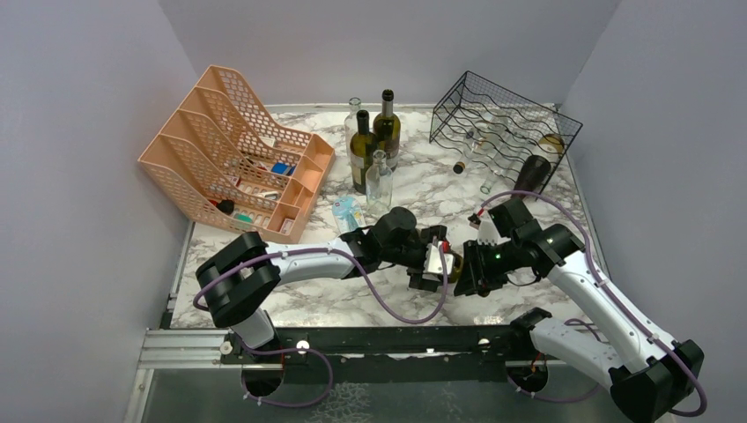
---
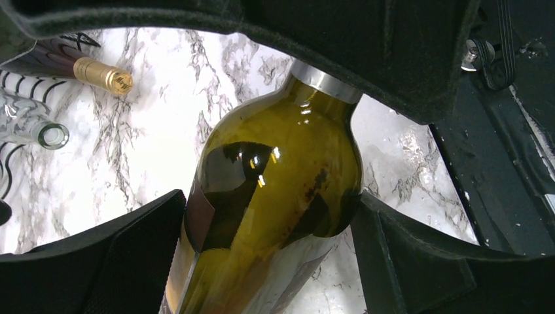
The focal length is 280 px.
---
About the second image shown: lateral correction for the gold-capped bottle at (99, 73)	7.3 inches to the left.
